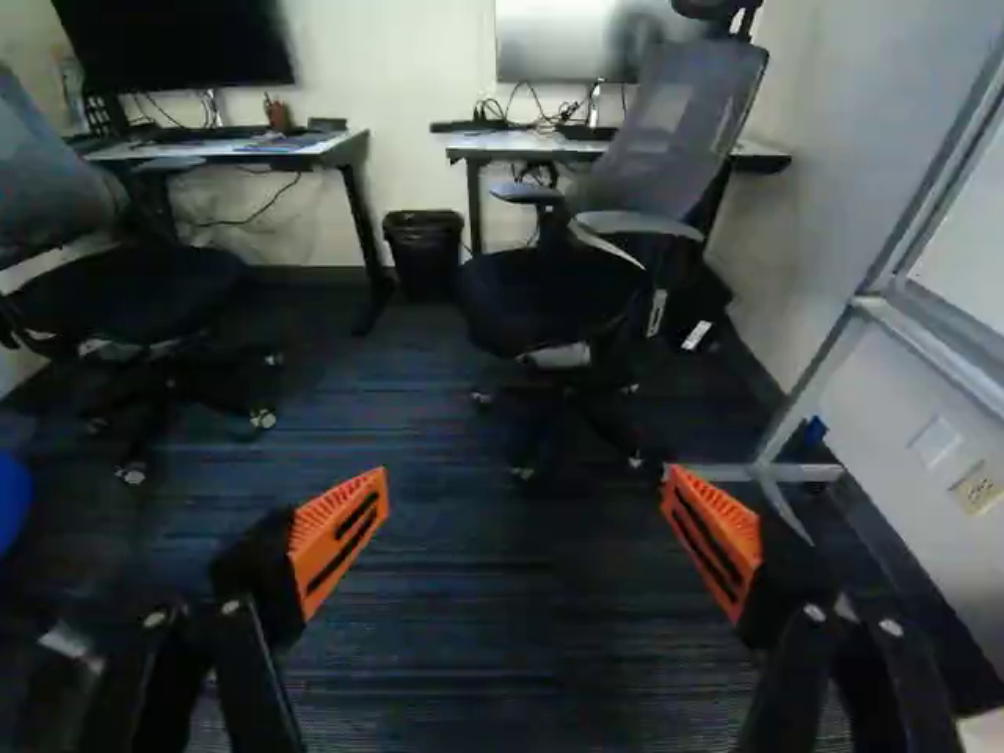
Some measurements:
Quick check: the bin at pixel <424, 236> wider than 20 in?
no
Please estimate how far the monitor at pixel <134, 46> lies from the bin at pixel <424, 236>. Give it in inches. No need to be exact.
approx. 49 in
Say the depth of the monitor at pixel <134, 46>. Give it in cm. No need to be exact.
approx. 132 cm
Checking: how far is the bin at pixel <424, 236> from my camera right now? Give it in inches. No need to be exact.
approx. 70 in
